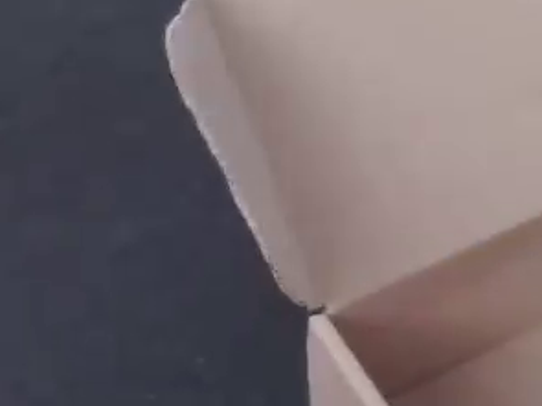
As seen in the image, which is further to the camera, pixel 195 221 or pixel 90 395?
pixel 195 221

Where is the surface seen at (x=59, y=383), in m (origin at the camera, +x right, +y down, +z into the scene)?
(-0.093, 0.078, 0.428)

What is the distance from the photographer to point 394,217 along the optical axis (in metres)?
0.35

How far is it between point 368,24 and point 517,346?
163mm

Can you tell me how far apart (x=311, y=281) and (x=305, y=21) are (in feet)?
0.31

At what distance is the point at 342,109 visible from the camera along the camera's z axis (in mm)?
355

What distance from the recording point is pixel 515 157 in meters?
0.37

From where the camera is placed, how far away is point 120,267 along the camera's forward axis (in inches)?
18.40

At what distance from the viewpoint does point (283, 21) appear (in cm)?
35.5

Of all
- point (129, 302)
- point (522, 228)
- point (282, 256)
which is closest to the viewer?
point (282, 256)

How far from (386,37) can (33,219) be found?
212 millimetres

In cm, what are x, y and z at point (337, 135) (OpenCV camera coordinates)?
(2.3, -2.4, 35.3)

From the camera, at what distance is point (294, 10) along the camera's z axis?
35.6cm

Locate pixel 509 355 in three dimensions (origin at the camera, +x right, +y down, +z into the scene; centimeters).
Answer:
(10.4, 6.7, 43.1)

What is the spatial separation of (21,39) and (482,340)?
323 mm

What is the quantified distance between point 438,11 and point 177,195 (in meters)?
0.18

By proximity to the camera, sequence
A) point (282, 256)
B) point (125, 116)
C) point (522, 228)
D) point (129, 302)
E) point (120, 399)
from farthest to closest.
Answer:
point (125, 116)
point (129, 302)
point (120, 399)
point (522, 228)
point (282, 256)

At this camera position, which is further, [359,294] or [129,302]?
[129,302]

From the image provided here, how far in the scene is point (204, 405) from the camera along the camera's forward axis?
0.42 meters

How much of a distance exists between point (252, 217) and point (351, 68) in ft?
0.36

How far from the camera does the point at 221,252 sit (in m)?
0.47

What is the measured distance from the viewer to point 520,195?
368 mm

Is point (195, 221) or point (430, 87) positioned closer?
point (430, 87)
